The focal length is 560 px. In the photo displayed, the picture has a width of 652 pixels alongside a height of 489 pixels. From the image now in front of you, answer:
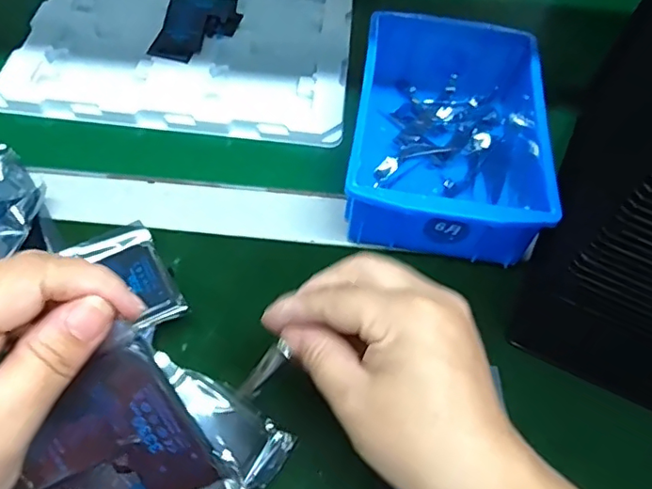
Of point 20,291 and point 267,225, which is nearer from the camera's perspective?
point 20,291

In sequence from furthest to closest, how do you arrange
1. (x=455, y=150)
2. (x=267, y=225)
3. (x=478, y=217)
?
(x=455, y=150)
(x=267, y=225)
(x=478, y=217)

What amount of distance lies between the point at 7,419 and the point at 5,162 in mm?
293

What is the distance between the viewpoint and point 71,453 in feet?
0.68

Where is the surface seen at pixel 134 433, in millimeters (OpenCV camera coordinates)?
(-69, 68, 200)

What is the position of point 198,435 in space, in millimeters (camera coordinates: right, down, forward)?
(-46, 69, 200)

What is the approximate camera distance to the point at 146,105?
1.481ft

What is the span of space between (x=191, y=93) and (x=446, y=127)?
0.21 m

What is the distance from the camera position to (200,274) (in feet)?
1.22

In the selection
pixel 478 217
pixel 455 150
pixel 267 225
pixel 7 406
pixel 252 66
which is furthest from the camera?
pixel 252 66

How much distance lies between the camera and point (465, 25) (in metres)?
0.45

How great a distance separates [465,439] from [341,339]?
65 mm

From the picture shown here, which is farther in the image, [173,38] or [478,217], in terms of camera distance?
[173,38]

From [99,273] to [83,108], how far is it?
0.999ft

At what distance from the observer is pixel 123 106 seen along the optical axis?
449 mm

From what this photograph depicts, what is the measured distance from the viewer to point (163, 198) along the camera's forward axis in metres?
0.41

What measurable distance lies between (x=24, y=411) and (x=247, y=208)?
0.859 feet

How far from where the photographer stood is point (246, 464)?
30.3cm

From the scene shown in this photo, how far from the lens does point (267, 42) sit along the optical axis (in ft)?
1.67

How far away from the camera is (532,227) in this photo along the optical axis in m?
0.35

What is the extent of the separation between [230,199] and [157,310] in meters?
0.12

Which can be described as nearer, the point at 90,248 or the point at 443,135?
the point at 90,248

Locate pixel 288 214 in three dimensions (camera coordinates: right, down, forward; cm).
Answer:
(-2.8, -2.2, 41.3)
